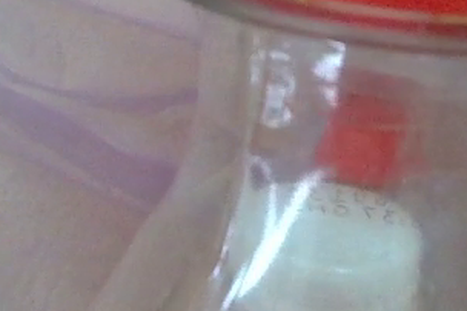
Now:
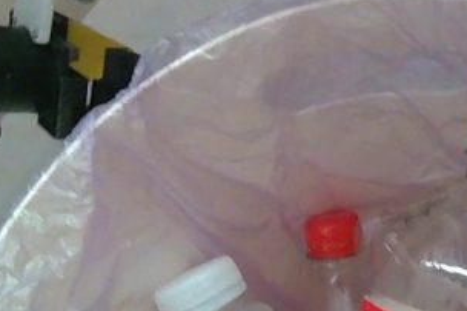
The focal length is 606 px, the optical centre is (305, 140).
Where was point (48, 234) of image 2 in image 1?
out of view
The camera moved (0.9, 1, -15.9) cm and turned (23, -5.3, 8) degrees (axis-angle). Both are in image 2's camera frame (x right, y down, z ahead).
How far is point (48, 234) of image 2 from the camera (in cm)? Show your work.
Same point in image 1: out of view, so can't triangulate
Depth by eye ≈ 22.5 cm
